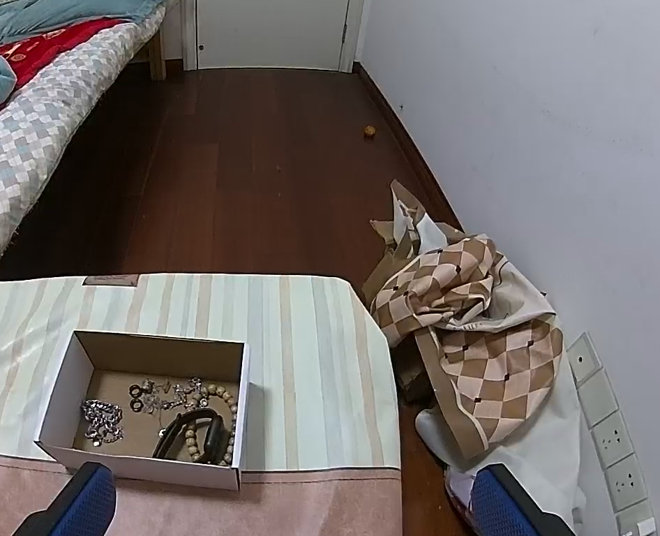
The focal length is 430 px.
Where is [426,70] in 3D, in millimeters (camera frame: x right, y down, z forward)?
(358, -731, 1435)

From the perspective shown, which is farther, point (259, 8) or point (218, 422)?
point (259, 8)

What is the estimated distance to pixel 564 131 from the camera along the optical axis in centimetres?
78.6

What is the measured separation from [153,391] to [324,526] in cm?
21.6

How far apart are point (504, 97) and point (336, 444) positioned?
0.97m

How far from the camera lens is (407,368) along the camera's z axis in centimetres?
86.5

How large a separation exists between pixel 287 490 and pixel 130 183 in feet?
4.21

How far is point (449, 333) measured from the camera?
85.3 centimetres

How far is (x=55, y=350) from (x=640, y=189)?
2.947ft

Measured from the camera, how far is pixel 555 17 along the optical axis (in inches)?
28.84

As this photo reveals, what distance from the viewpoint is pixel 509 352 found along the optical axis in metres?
0.77

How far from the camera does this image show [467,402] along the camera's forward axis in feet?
2.33

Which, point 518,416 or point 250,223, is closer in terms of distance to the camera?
point 518,416

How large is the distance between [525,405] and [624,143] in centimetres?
51.4

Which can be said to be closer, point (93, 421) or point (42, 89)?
point (93, 421)

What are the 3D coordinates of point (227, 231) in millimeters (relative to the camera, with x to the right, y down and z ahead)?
(-297, -112, 1234)

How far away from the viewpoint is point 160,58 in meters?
1.93

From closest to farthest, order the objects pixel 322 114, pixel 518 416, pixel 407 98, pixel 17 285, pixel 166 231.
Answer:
pixel 17 285 → pixel 518 416 → pixel 166 231 → pixel 407 98 → pixel 322 114

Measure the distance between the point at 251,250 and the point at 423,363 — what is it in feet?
1.98

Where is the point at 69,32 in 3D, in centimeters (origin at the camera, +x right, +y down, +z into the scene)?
(-89.6, -91.2, 118.4)

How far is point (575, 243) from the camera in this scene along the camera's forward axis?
2.550 ft

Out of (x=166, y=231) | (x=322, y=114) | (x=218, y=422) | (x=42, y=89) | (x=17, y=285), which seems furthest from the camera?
(x=322, y=114)

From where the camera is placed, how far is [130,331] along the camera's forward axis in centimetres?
44.2
